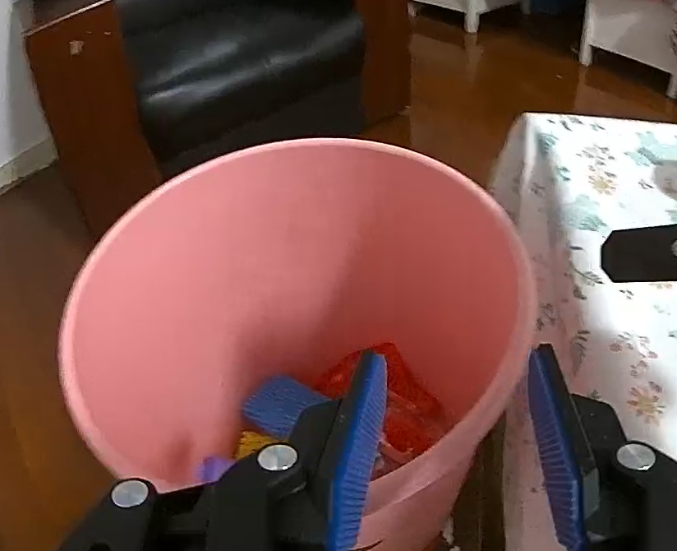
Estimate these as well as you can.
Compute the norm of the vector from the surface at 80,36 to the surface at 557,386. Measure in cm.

89.1 cm

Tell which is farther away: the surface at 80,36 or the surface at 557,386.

the surface at 80,36

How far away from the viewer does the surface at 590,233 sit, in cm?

25.8 cm

